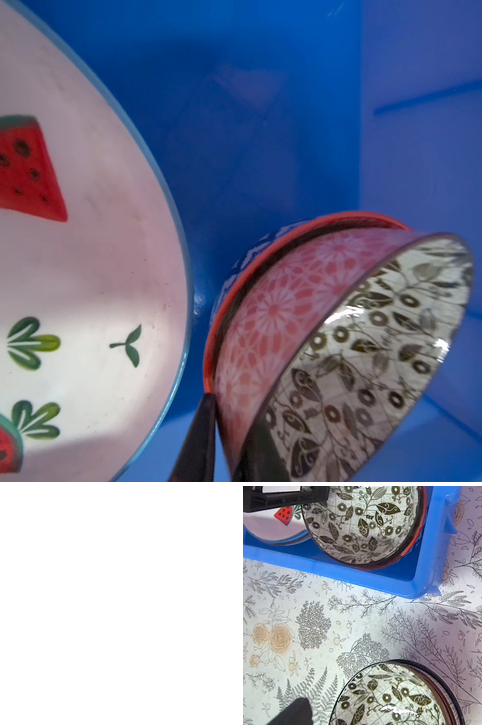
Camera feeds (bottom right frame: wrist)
Straight-line distance, the spot at (x=276, y=570) to the bowl at pixel (x=364, y=496): 0.204 m.
The distance from the camera to the bowl at pixel (x=364, y=496) is 0.252 m.
The camera sees the spot at (x=296, y=631) at a depth of 0.372 m.
Looking through the camera, the spot at (x=308, y=638) is about 0.360 m away.
